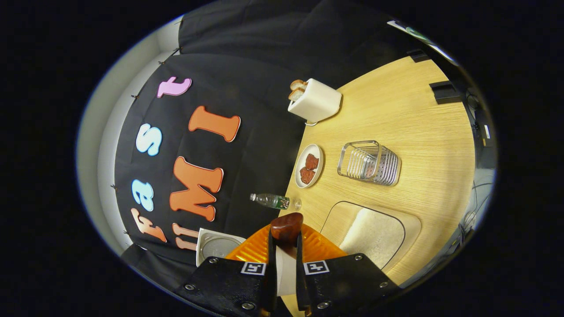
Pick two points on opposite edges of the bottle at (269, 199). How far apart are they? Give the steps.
Physical size ≈ 15.8 cm
Opposite edges: (250, 196), (289, 204)
Size in the image = √((289 − 250)² + (204 − 196)²) = 40 px
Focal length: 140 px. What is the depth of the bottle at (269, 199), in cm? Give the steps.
Depth = focal length × physical size ÷ size in the image = 140 × 15.8 ÷ 40 = 55.3 cm
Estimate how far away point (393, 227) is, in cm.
17.2
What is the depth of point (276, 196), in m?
0.54
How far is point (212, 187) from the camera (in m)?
0.69
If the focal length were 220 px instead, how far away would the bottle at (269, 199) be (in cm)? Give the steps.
Depth = focal length × physical size ÷ size in the image = 220 × 15.8 ÷ 40 = 86.9 cm
